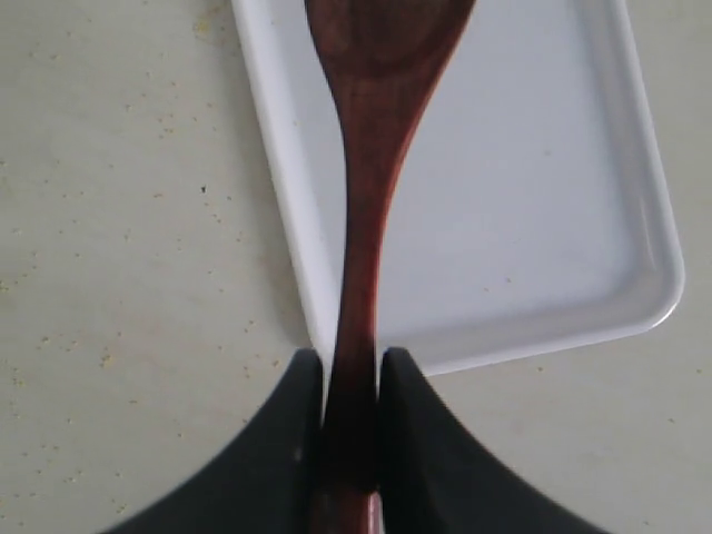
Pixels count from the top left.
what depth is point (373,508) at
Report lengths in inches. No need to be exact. 4 in from the camera.
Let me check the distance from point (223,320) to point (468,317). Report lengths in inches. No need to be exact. About 5 in apart.
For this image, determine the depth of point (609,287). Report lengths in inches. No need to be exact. 12 in from the camera.
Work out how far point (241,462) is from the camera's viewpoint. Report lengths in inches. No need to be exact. The camera is 3 in from point (241,462).
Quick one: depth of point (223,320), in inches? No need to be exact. It's about 12 in away.
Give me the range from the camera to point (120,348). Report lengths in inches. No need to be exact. The camera is 12 in from point (120,348).
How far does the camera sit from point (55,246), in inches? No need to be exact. Roughly 12 in.
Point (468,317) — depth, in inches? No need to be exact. It's roughly 12 in from the lens.
